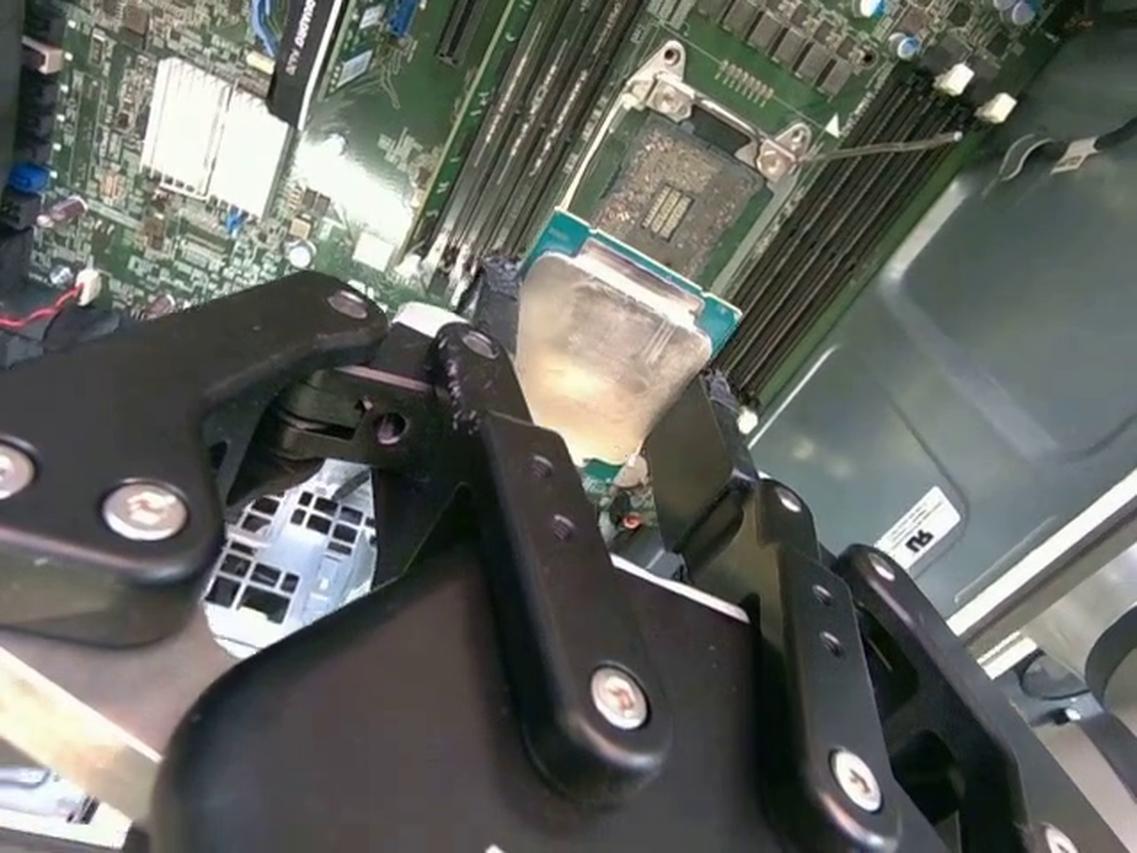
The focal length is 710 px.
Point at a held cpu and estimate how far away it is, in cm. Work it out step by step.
Pixel: (608, 338)
Endpoints: (519, 302), (675, 394)
Size in pixels = √((675 - 519)² + (394 - 302)²) = 181 px
True size ≈ 3.9 cm
Depth = focal length · true size / size in pixels = 710 · 3.9 / 181 = 15.3 cm
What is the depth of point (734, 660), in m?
0.086
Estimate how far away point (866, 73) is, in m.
0.246
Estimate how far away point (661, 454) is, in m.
0.154
